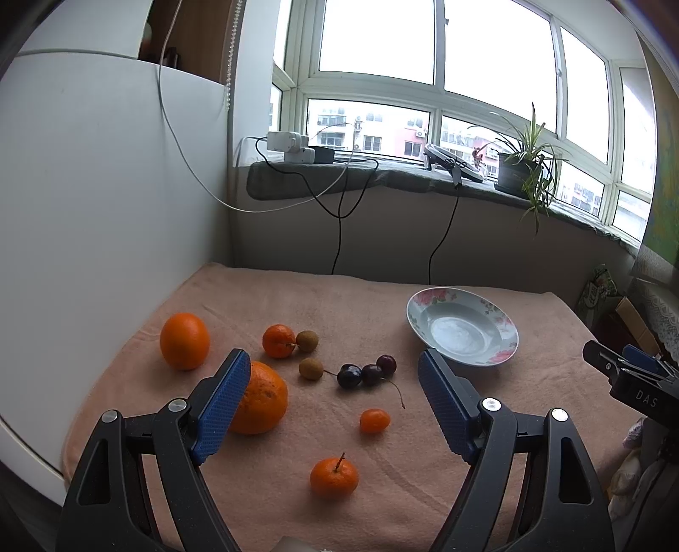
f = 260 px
How far from the camera would you say the brown longan at x=307, y=340 is? Measure in centimeters. Round it. Return JSON. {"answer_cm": 31}
is the point at x=411, y=336 closer than 50 centimetres to the camera
Return JSON. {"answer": true}
farther from camera: the stemmed mandarin at x=334, y=476 or the small mandarin at x=278, y=340? Return JSON. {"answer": "small mandarin"}
Can you estimate how far the kumquat at x=374, y=420 is from the large orange at x=184, y=340? Measure in centimeters. Round it. Return JSON. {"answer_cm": 22}
